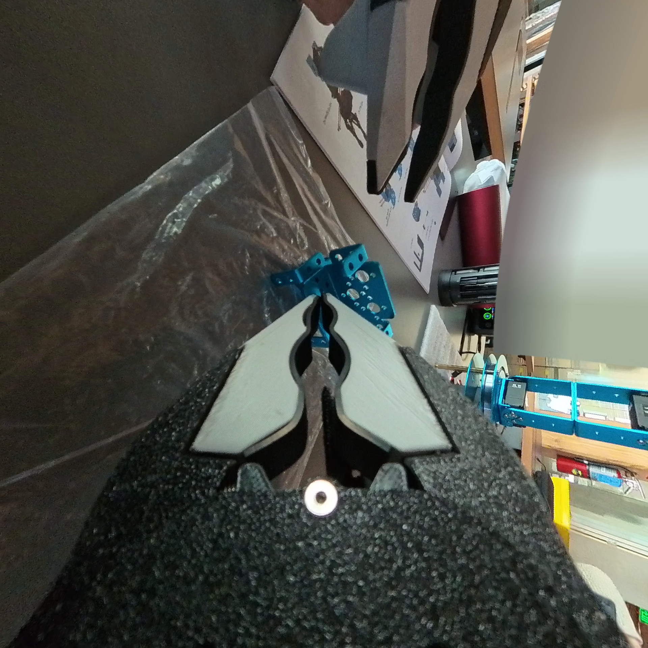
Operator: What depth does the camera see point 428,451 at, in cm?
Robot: 6.4 centimetres
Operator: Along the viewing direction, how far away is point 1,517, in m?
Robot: 0.086 metres
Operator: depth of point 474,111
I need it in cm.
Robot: 83.9 centimetres
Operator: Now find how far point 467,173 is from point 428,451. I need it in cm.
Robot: 61.8 centimetres
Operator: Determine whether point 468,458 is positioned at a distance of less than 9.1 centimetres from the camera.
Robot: yes
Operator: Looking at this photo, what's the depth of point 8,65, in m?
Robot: 0.088 metres
